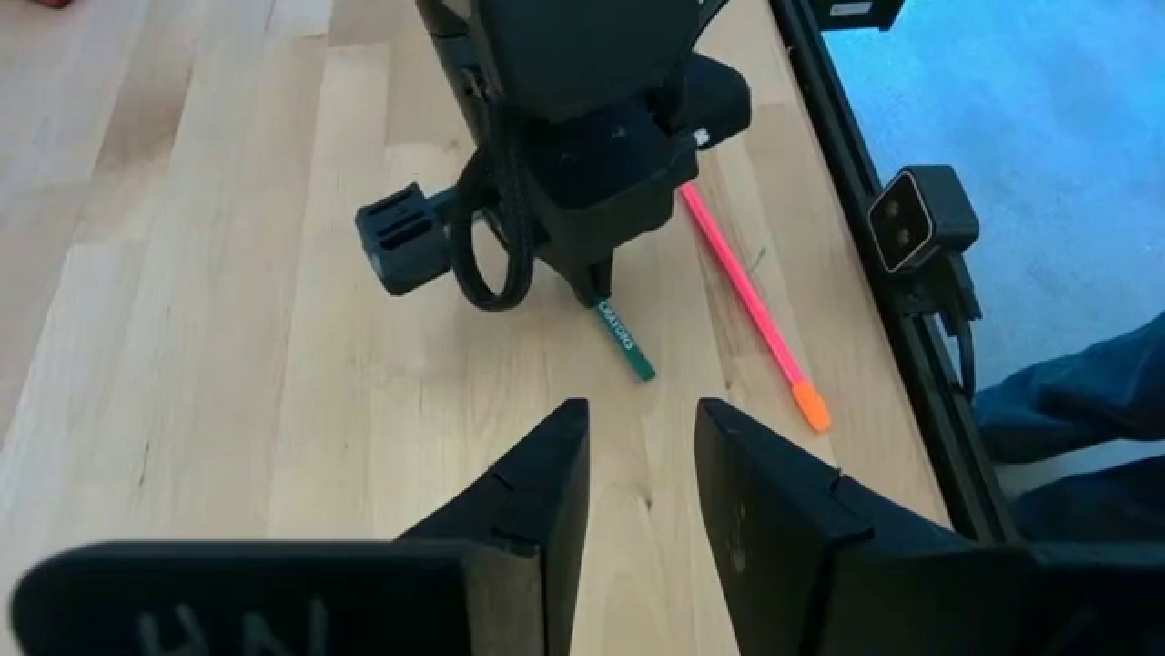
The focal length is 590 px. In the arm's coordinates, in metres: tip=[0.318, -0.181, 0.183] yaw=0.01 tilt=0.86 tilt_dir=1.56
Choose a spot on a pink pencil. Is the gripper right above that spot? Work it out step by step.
Pink pencil: pixel (810, 403)
Spot straight below the gripper: (600, 573)
Gap right in the image ≈ 0.110 m
Gap up in the image ≈ 0.082 m
Image right, in the arm's axes = (cos(yaw), sin(yaw)) = (cos(0.01), sin(0.01)) = (1.000, 0.010)
Image up, in the arm's axes = (-sin(yaw), cos(yaw)) = (-0.010, 1.000)
Move = gap right · image right + gap up · image up = 0.110 · (1.000, 0.010) + 0.082 · (-0.010, 1.000) = (0.109, 0.083) m
New position = tip + move = (0.318, -0.181) + (0.109, 0.083) = (0.427, -0.098) m
Length of the move = √(0.109² + 0.083²) = 0.137 m
Lined up (within 0.02 m)? 0.137 ≥ 0.02, so no
